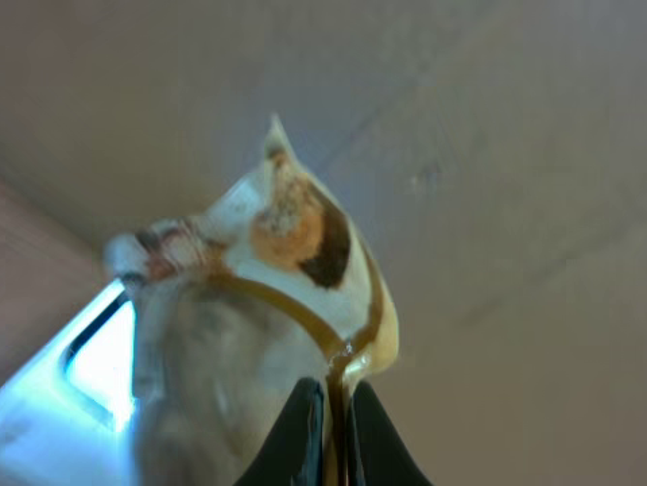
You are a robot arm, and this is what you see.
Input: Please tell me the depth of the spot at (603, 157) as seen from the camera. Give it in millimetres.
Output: Somewhere near 218 millimetres.
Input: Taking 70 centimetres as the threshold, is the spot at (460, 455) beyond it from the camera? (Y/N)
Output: N
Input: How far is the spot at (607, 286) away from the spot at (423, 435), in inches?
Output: Around 8 inches, point to point.
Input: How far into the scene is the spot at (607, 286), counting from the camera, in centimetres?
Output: The spot at (607, 286) sits about 26 centimetres away.
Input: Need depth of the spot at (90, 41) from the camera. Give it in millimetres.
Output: It's about 269 millimetres away.
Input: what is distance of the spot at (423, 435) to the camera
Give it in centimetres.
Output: The spot at (423, 435) sits about 38 centimetres away.
